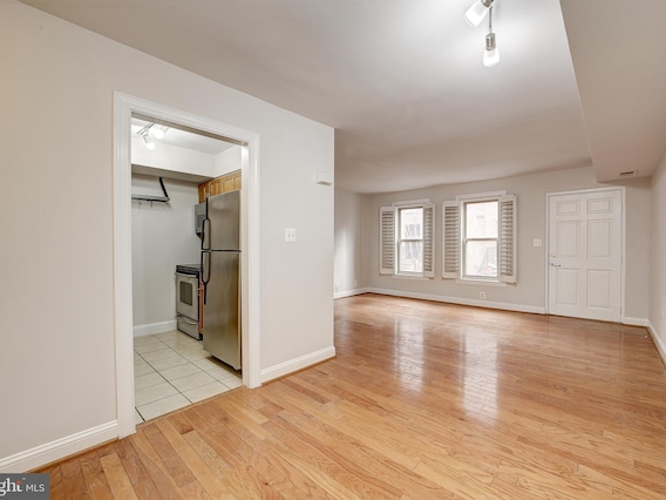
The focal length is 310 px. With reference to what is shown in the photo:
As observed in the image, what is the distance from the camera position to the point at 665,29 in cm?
131

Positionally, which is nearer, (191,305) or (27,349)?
(27,349)

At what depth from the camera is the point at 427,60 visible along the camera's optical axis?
6.70ft

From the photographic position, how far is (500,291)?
5.80 metres

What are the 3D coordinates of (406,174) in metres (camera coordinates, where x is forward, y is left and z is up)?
(5.53, -1.32, 1.35)

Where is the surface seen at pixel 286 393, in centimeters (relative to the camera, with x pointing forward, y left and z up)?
(256, 37, -117)

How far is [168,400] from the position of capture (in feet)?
8.18

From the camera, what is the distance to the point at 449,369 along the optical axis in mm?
3021

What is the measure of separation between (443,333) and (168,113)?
3.96 metres

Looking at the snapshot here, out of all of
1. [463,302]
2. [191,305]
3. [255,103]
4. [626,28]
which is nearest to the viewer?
[626,28]

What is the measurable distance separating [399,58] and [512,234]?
4.65 m

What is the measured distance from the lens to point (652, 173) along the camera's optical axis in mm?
4034

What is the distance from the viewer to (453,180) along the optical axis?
19.7ft

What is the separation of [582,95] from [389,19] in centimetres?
130

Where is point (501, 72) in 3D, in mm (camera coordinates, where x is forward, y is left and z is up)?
(2180, -1202, 1265)

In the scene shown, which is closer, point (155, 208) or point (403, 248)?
point (155, 208)

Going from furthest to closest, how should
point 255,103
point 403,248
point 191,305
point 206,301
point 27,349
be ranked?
point 403,248 > point 191,305 > point 206,301 > point 255,103 > point 27,349

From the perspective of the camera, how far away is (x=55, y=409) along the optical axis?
5.88ft

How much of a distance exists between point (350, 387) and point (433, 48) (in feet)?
8.45

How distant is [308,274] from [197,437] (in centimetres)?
158

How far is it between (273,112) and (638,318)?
5761 mm

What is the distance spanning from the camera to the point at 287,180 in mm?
2894

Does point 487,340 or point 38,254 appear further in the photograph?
point 487,340
